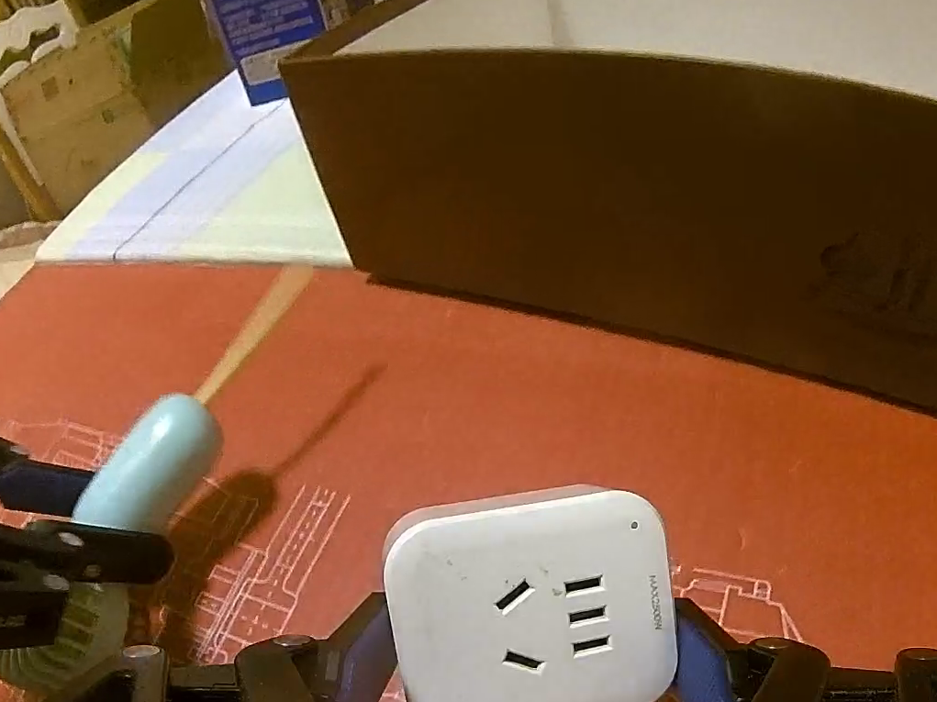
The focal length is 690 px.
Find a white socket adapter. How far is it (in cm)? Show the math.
Position in the image: (530, 608)
Opposite edges: (394, 636), (671, 592)
Size in pixels = sqrt((671 - 394)^2 + (636 - 592)^2) = 280 px
Real size: about 4.9 cm
Distance from the camera = focal length * real size / size in pixels = 690 * 4.9 / 280 = 12.1 cm
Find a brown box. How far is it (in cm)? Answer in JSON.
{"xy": [882, 173], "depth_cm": 16.6}
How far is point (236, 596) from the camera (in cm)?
22.3
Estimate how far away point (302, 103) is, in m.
0.247
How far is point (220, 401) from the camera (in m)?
0.289
